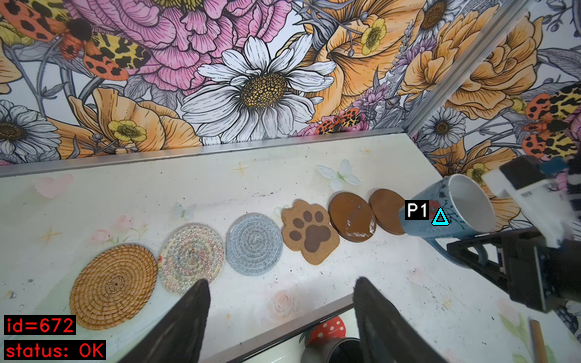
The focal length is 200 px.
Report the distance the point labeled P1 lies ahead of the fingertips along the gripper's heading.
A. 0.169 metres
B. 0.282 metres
A
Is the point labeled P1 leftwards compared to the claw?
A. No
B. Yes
A
